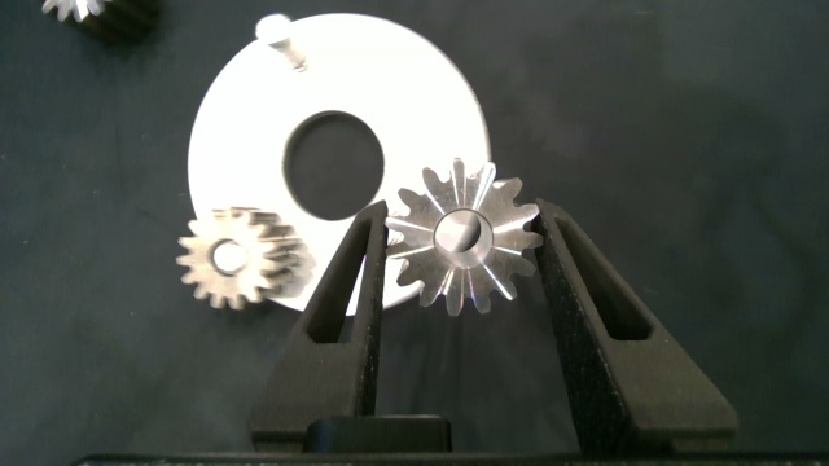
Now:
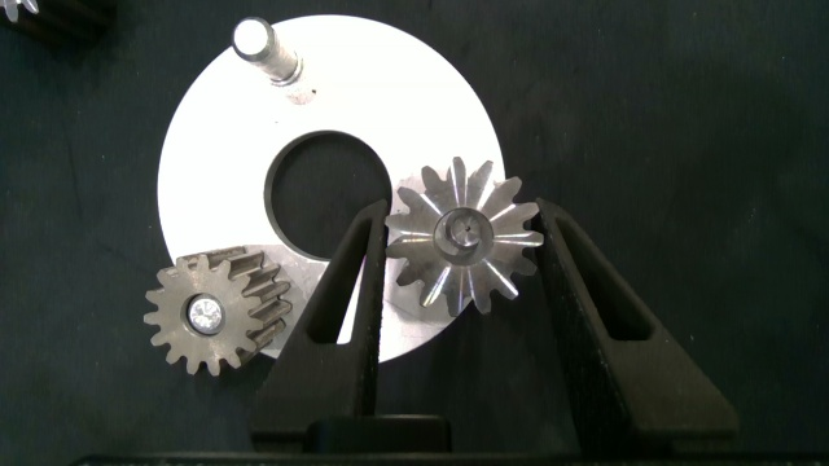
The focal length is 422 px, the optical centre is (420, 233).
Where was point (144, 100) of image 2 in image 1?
[180, 87]
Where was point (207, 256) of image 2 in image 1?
[231, 209]
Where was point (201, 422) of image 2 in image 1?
[220, 366]
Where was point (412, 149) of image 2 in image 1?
[404, 125]
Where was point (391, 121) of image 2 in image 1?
[387, 101]
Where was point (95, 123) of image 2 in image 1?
[138, 106]
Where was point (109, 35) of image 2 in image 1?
[153, 34]
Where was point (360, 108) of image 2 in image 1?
[361, 91]
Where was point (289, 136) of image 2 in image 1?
[305, 114]
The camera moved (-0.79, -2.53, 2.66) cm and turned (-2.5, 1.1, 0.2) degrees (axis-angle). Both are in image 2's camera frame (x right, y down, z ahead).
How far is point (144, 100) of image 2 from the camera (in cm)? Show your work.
Match in image 1: (180, 87)
Lens distortion: small
Without the rotation = (180, 87) rotated by (2.5, -1.1, -0.2) degrees = (165, 65)
Shift in y = 65 - 100 = -35 px
Pixels from centre = 65 - 233 = -168 px
Depth = (focal length × move down - pixels from centre × move ahead) / shift = (422 × (-2.53) - (-168) × 2.66) / (-35) = (-1067.66 - (-446.88)) / (-35) = -620.78 / (-35) = 17.7 cm
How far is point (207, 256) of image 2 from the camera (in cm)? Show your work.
Match in image 1: (231, 209)
Lens distortion: small
Without the rotation = (231, 209) rotated by (2.5, -1.1, -0.2) degrees = (220, 191)
Shift in y = 191 - 256 = -65 px
Pixels from centre = 191 - 233 = -42 px
Depth = (focal length × move down - pixels from centre × move ahead) / shift = (422 × (-2.53) - (-42) × 2.66) / (-65) = (-1067.66 - (-111.72)) / (-65) = -955.94 / (-65) = 14.7 cm
